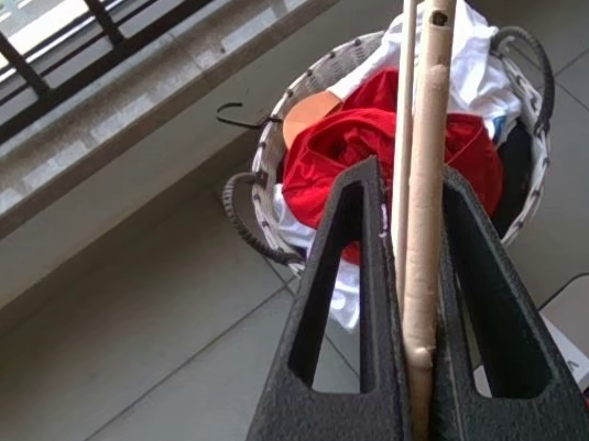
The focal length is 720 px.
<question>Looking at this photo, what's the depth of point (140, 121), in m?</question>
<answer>1.098 m</answer>
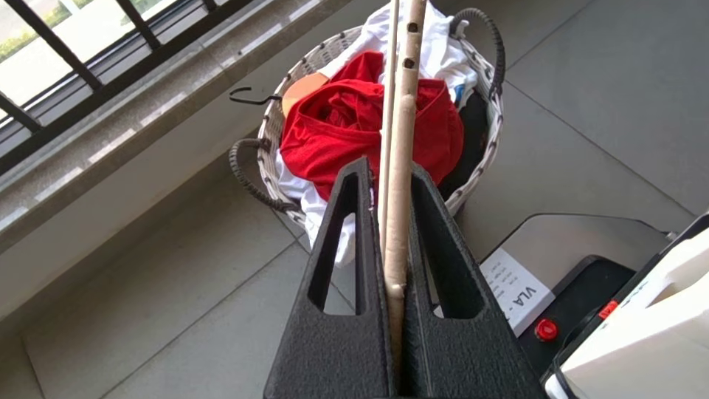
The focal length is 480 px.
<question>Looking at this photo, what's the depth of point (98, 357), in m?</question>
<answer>1.013 m</answer>
